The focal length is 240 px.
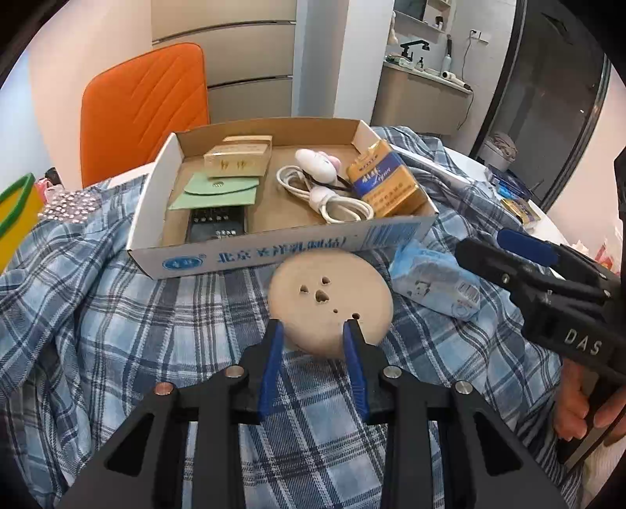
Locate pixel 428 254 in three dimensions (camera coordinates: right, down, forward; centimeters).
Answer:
(8.4, -0.7, 16.1)

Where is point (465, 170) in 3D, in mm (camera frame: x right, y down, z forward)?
(266, -164, 336)

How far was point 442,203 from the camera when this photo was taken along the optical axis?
247 mm

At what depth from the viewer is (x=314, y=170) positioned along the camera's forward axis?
200mm

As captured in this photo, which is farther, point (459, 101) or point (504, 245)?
point (459, 101)

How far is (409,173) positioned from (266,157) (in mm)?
130

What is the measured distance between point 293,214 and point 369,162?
9.4 cm

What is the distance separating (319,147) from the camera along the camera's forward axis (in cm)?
28.6

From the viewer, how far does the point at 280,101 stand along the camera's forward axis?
2.682 feet

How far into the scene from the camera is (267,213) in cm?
21.1

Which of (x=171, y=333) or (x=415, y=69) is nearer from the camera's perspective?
(x=171, y=333)

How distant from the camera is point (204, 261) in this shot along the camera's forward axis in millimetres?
157

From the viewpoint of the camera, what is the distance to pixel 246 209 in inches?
7.59

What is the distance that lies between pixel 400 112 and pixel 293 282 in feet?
4.667

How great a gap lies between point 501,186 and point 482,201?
0.187 meters

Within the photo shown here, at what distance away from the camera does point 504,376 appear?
132mm

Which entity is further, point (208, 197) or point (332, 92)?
point (332, 92)

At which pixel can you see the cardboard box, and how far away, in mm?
(274, 255), 169 mm

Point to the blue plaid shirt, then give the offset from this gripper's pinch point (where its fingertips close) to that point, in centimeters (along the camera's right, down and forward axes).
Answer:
[117,313], offset (-14.9, 0.3, 0.6)
